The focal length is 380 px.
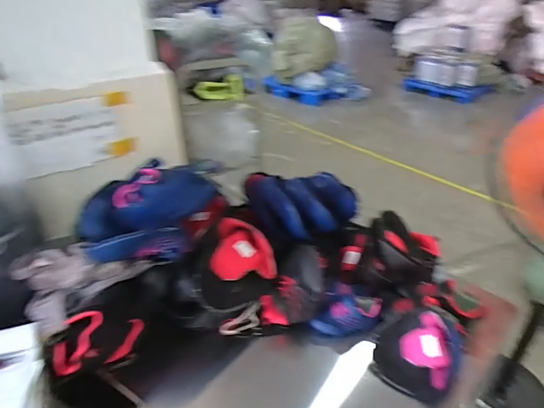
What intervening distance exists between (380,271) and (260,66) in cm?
85.1

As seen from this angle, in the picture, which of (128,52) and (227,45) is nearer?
(128,52)

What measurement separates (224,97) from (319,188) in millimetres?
579

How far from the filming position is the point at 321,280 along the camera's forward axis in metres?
0.817

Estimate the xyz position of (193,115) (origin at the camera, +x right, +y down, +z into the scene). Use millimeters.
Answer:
(-247, -283, 1305)

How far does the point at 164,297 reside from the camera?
0.845m

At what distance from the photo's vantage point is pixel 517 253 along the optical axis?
1.901m

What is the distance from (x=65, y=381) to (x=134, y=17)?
74.4cm

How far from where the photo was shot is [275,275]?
878 mm

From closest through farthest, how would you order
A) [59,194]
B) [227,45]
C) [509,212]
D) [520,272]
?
[59,194], [509,212], [227,45], [520,272]

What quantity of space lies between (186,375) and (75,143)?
57.8 cm

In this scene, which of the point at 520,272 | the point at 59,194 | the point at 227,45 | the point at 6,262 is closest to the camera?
the point at 6,262

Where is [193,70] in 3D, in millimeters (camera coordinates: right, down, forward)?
(-225, -394, 1199)

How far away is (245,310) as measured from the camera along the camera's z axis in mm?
870

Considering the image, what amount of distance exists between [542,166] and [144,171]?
3.053 ft

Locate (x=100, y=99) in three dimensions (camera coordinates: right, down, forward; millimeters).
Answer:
(-347, -213, 859)

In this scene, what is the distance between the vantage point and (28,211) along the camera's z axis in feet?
2.620

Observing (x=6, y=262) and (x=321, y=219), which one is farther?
(x=321, y=219)

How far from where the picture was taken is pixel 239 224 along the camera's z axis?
0.886 m

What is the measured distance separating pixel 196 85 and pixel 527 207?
1044 mm

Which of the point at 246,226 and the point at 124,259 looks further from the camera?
the point at 246,226

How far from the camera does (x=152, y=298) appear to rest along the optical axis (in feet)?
2.725

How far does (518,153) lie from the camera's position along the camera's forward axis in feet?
3.060
